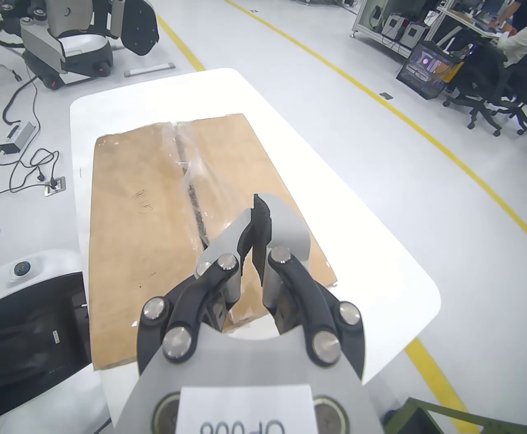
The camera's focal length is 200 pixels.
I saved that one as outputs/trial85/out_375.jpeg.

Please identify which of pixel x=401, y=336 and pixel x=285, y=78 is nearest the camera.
Closer: pixel x=401, y=336

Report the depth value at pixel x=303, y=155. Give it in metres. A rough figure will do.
I'd estimate 0.5 m.

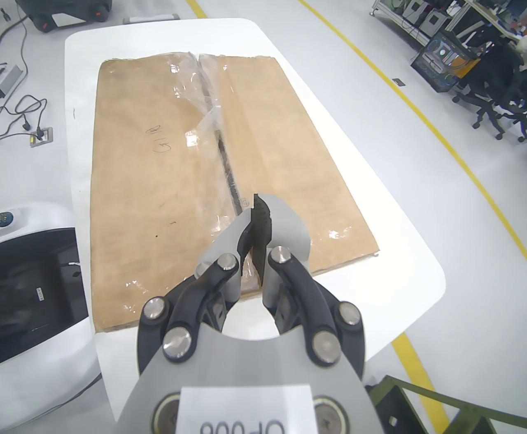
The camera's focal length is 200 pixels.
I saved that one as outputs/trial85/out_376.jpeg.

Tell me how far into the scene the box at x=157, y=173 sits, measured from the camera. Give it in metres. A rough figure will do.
Around 0.2 m.

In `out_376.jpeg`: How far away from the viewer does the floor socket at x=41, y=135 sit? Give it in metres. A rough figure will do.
Depth: 1.0 m.

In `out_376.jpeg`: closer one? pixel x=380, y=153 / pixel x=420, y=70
That's pixel x=380, y=153.

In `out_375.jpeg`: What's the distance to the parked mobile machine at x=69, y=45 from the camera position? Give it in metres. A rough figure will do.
1.4 m, roughly.

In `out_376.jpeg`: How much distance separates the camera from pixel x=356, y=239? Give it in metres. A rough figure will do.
The camera is 0.2 m from pixel x=356, y=239.

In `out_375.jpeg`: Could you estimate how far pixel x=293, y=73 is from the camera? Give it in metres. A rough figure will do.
I'd estimate 2.0 m.

